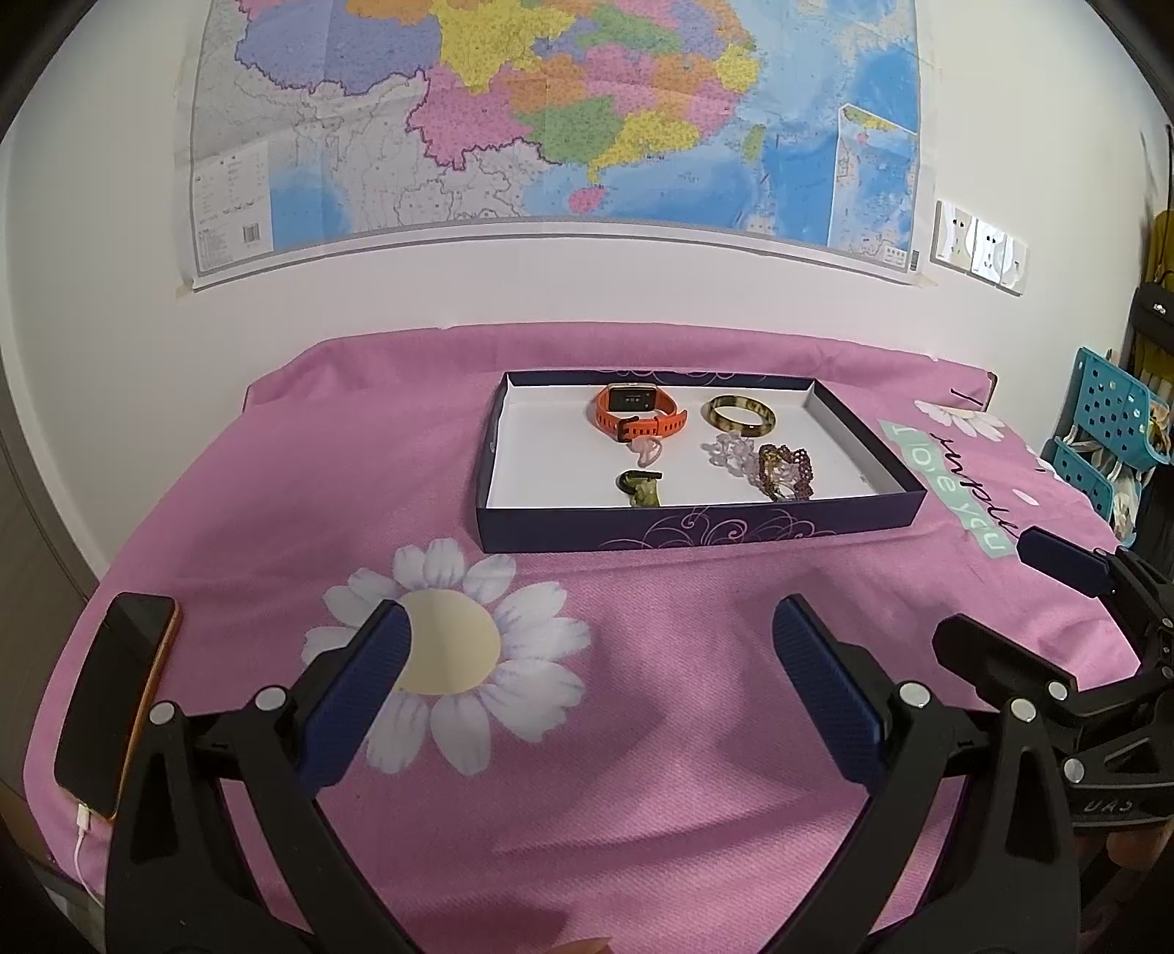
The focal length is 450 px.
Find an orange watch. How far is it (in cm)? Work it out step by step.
Position in the image: (617, 398)
Opposite edges: (593, 414), (686, 411)
Size in pixels = √((686 − 593)² + (414 − 411)²) = 93 px
Actual size ≈ 7.4 cm
Depth = focal length × actual size / size in pixels = 450 × 7.4 / 93 = 35.8 cm
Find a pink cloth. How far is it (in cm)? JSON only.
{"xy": [682, 806], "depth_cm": 13.4}
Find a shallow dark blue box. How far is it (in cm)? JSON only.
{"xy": [548, 492], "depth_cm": 29.1}
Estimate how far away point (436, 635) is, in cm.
19.7
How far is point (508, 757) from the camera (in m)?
0.150
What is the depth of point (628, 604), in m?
0.220
